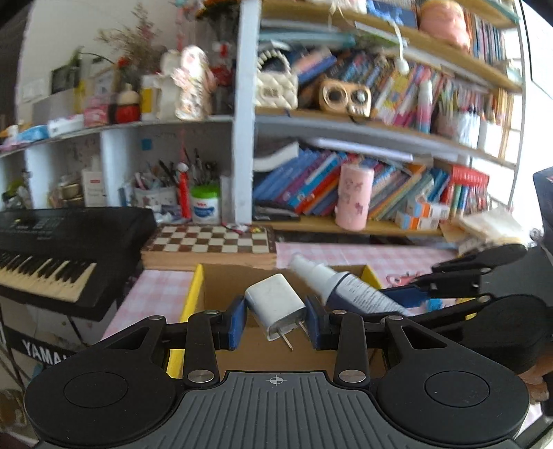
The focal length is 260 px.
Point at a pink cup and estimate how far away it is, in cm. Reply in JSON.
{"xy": [356, 180], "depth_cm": 59.9}
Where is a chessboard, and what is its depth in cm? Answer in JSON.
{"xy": [177, 248], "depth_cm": 49.2}
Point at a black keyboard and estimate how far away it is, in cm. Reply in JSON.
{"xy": [64, 261], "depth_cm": 44.1}
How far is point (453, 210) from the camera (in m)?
0.703
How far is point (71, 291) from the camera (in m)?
0.373
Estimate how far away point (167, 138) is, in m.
0.781
